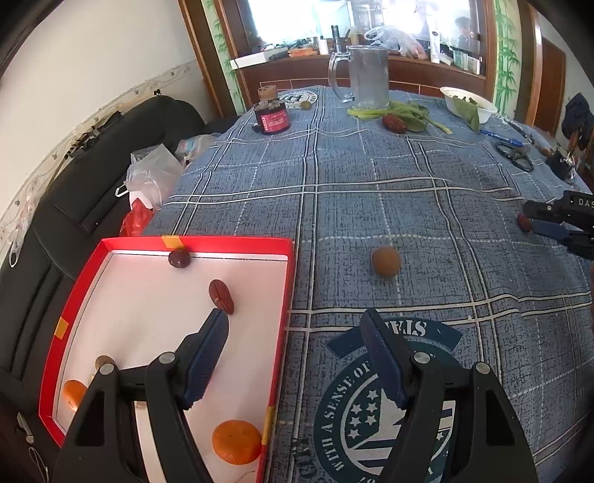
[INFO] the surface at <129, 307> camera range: 19 centimetres
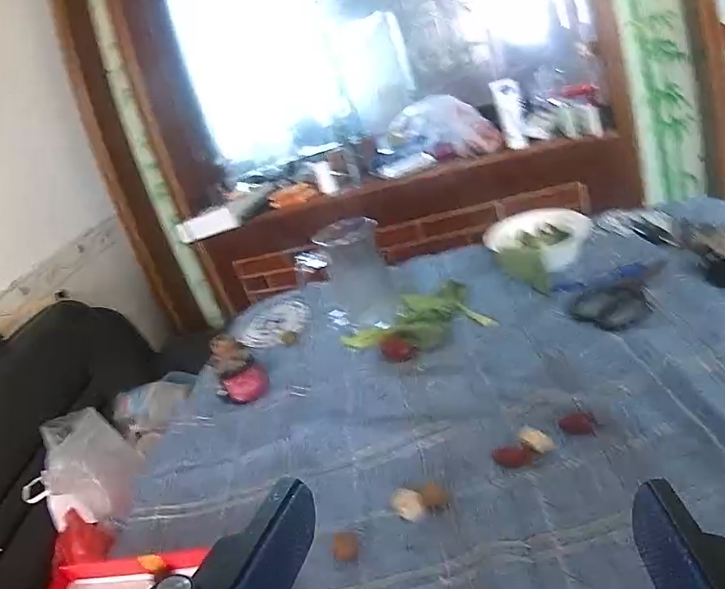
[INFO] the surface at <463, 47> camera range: 116 centimetres
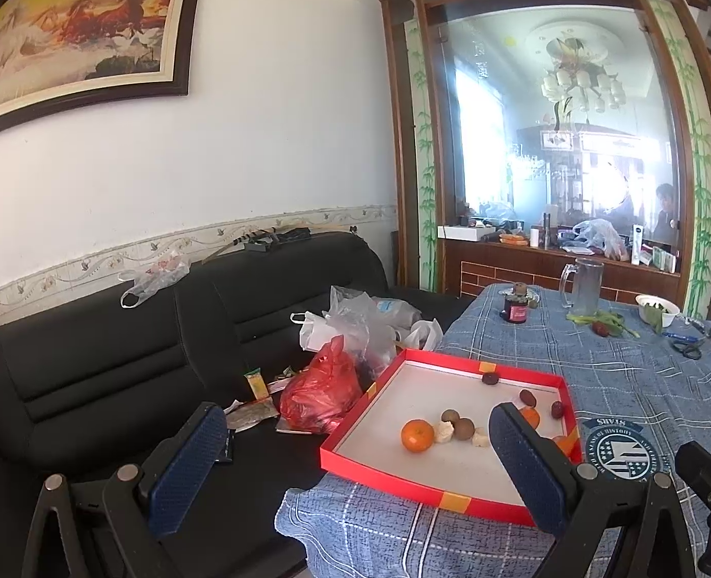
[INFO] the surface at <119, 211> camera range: 90 centimetres
